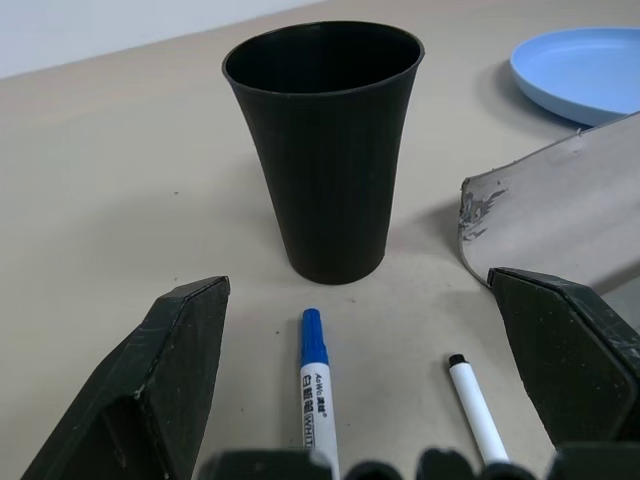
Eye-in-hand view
[request] I want to know how far pixel column 467, row 429 is from the camera.
A) 4.0 centimetres
B) 7.7 centimetres
C) 15.0 centimetres
D) 2.1 centimetres
[reply] C)
[request] depth from camera for pixel column 602, row 305
A) 7.2 centimetres
B) 68.4 centimetres
C) 32.2 centimetres
D) 15.2 centimetres
[reply] A)
[request] Find the distance between pixel column 479, row 276 and the camera.
A) 19.9 centimetres
B) 10.3 centimetres
[reply] A)
[request] What depth does the camera see pixel column 389, row 166 at?
A) 17.2 centimetres
B) 8.3 centimetres
C) 35.6 centimetres
D) 4.0 centimetres
[reply] A)
[request] Need to know how much deeper pixel column 457, row 425 is than pixel column 563, row 334.
A) 7.7 centimetres
B) 5.0 centimetres
C) 18.4 centimetres
D) 11.9 centimetres
[reply] A)
[request] camera to pixel column 92, row 283 distance pls
A) 5.8 centimetres
B) 21.6 centimetres
C) 11.2 centimetres
D) 41.6 centimetres
[reply] B)
